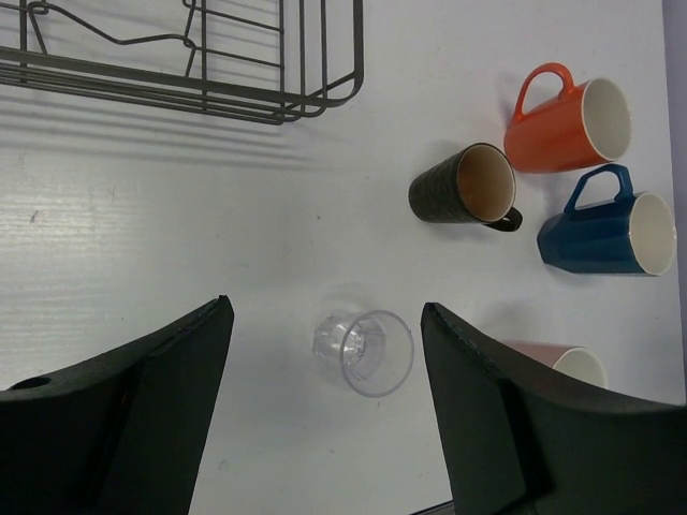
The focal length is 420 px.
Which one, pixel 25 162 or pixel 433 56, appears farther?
pixel 433 56

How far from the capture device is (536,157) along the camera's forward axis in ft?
1.461

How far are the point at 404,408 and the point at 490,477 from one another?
1.099 feet

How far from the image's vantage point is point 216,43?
33.5 centimetres

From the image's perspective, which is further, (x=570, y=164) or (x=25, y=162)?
(x=570, y=164)

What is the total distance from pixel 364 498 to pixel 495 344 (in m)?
0.338

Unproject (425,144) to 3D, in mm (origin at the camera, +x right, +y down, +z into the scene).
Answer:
(85, -118, 428)

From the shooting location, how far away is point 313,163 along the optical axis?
37.0 centimetres

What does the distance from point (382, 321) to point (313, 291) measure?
7.5 cm

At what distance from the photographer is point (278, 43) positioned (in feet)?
1.181

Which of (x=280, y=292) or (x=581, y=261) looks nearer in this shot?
(x=280, y=292)

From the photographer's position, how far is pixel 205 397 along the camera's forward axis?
0.410ft

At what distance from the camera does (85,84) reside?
28.6 cm

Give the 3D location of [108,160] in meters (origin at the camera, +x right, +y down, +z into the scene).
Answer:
(-0.166, -0.071, 0.298)

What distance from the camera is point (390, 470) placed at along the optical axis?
39.1 centimetres

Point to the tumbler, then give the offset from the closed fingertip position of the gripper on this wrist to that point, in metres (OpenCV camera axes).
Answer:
[365, 350], offset (0.027, 0.065, 0.235)

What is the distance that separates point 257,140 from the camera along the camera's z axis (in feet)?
1.141

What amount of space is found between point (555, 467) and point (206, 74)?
1.158ft
